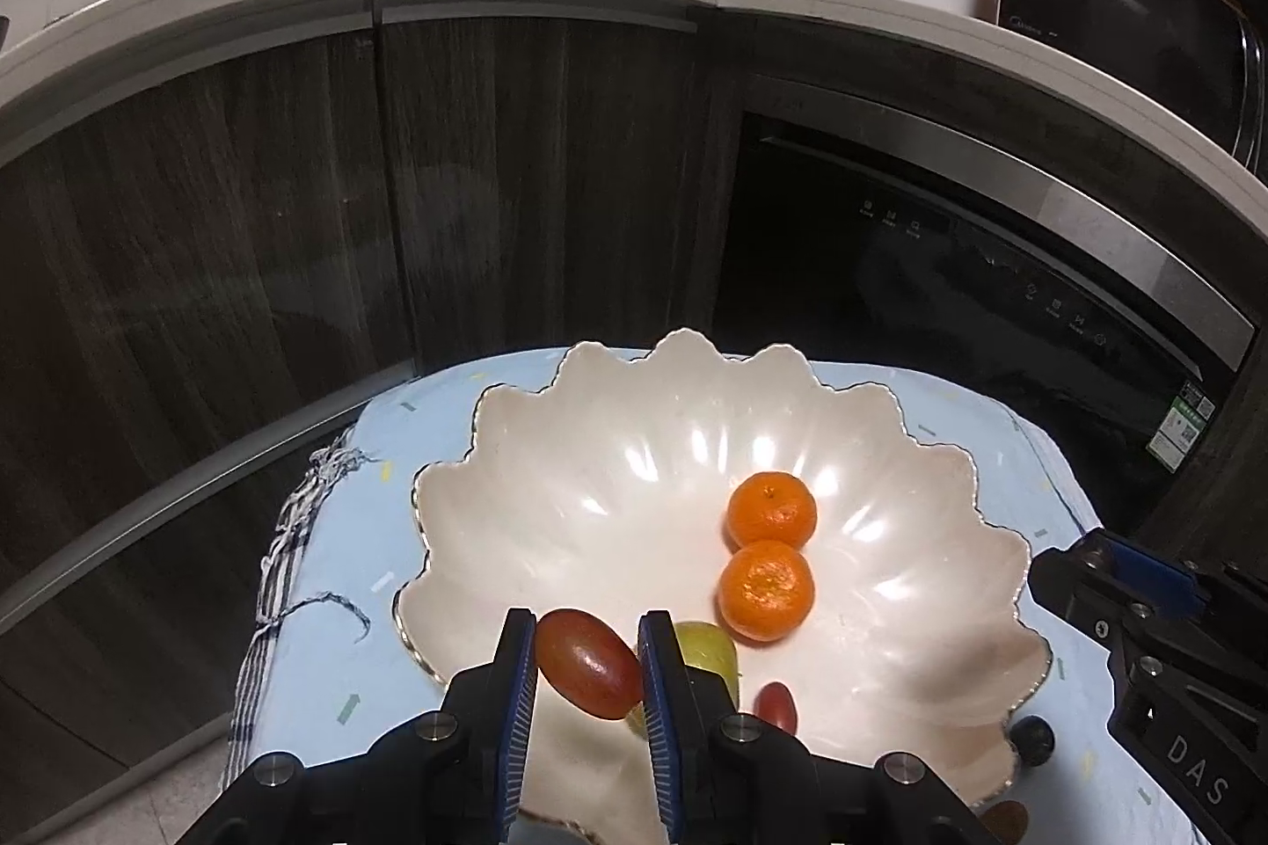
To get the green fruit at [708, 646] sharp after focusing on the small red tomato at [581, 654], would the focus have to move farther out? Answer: Yes.
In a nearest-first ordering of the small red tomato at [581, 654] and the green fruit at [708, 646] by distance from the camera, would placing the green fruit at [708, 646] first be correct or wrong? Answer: Wrong.
